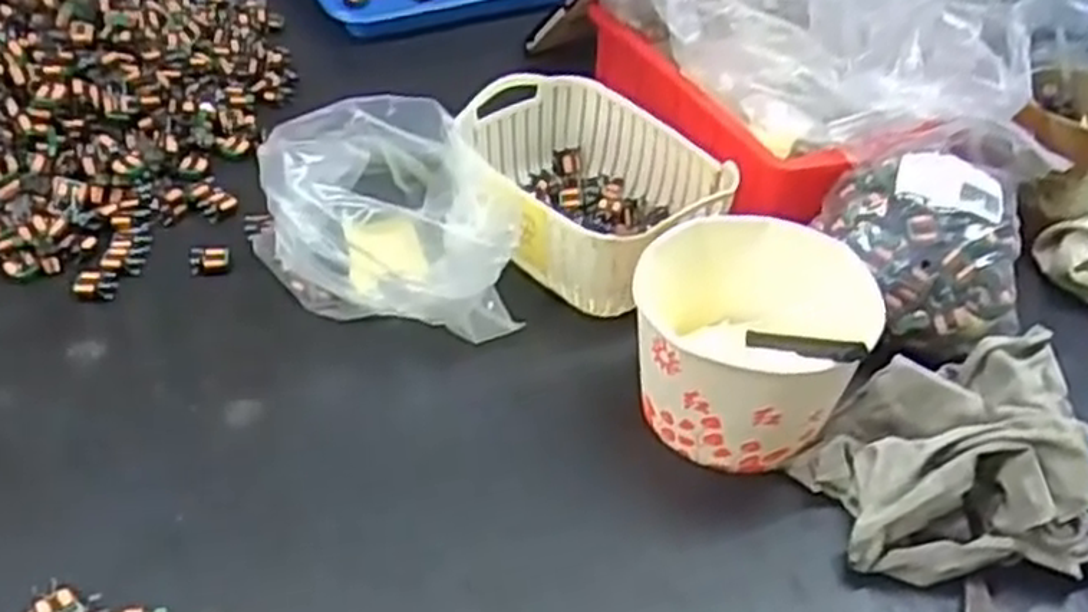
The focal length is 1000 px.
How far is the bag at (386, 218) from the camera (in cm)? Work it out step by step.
Edges: (251, 238), (516, 238)
Actual size ≈ 15.2 cm
Size in the image = 516 - 251 = 265 px
Distance from the camera = focal length · actual size / size in the image = 1000 · 15.2 / 265 = 57.4 cm
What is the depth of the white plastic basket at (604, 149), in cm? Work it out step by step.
Edges: (503, 76), (728, 212)
Actual size ≈ 15.9 cm
Size in the image = √((728 - 503)² + (212 - 76)²) = 263 px
Distance from the camera = focal length · actual size / size in the image = 1000 · 15.9 / 263 = 60.5 cm
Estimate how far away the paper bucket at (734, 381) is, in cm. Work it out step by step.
Edges: (759, 215), (759, 472)
Actual size ≈ 13.1 cm
Size in the image = 472 - 215 = 257 px
Distance from the camera = focal length · actual size / size in the image = 1000 · 13.1 / 257 = 51.0 cm
